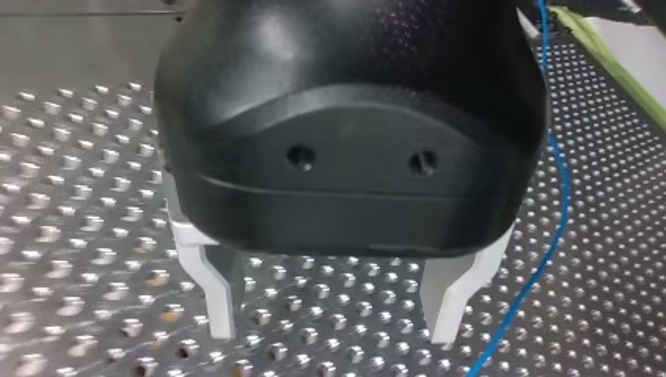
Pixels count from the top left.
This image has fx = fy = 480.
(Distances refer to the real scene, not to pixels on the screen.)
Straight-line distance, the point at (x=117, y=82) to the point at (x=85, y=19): 5.3cm.
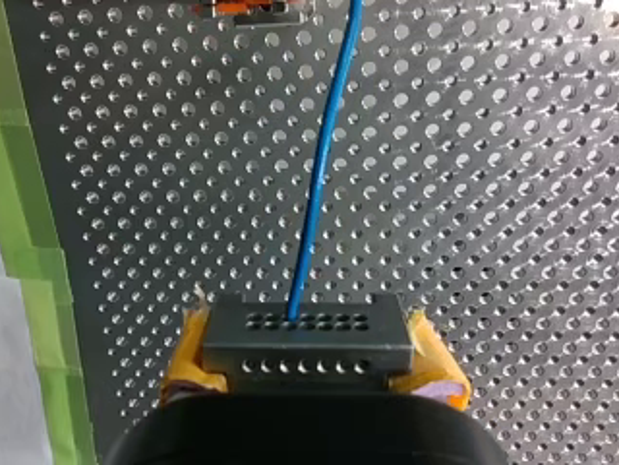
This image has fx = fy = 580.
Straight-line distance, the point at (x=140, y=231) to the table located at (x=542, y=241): 28.3cm.
